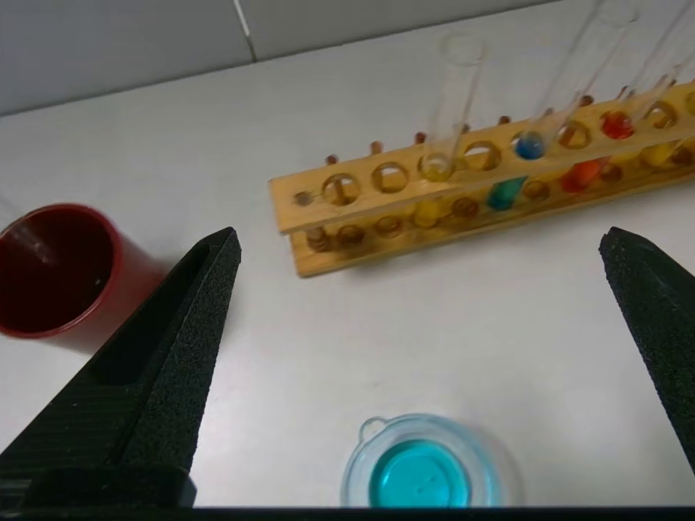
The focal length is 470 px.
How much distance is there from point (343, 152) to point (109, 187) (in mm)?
199

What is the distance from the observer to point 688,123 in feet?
0.92

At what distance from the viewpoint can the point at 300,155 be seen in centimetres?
40.2

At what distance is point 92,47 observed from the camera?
40.2 centimetres

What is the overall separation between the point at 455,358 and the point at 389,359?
4.7 centimetres

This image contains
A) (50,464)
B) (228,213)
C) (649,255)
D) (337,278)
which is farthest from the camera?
(228,213)

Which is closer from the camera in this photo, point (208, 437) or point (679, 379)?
point (679, 379)

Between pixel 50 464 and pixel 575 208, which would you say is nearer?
pixel 50 464

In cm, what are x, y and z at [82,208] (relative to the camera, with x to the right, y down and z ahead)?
(-15.7, -3.1, 29.1)

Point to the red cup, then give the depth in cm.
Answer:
(44, 271), 31.8 cm

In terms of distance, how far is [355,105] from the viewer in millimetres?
416

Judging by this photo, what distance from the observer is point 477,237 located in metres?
0.36

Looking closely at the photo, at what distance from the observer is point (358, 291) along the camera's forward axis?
35.2cm

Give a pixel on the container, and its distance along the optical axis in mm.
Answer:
[362,463], 295 mm

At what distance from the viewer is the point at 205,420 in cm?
32.7

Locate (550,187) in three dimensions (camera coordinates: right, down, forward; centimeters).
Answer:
(15.9, -5.7, 35.3)

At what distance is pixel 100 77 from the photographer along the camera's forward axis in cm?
43.1

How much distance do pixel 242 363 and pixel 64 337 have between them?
4.37 inches

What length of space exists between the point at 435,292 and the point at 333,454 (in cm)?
13.3
